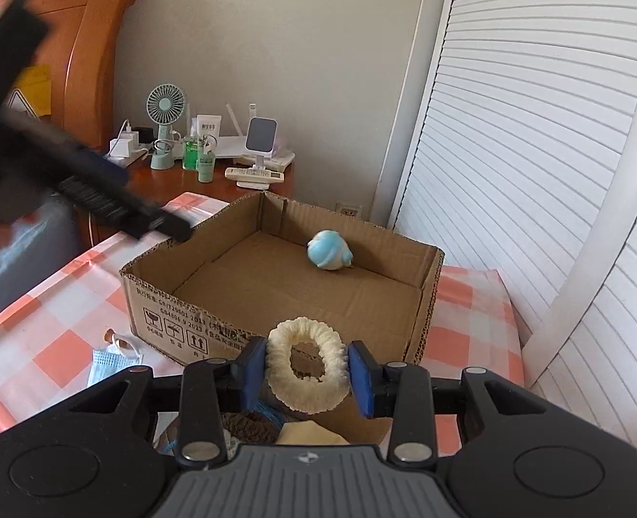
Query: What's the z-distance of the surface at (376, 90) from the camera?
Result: About 94.7cm.
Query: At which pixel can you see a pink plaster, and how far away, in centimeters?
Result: I don't see the pink plaster anywhere in the frame.
